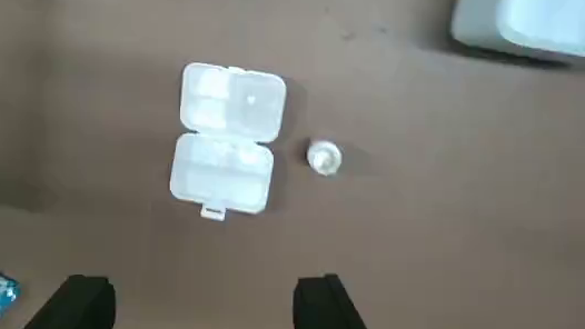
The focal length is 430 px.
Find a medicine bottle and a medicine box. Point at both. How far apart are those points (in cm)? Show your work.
Medicine bottle: pixel (323, 157), depth ≈ 43.4 cm
Medicine box: pixel (227, 138), depth ≈ 47.5 cm
Gap in the image plane ≈ 9.9 cm
Depth gap = 47.5 − 43.4 = 4.1 cm
Distance = √(gap in the image plane² + depth gap²) = √(9.9² + 4.1²) = 10.7 cm
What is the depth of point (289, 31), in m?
0.457
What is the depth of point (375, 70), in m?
0.454
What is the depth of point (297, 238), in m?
0.505
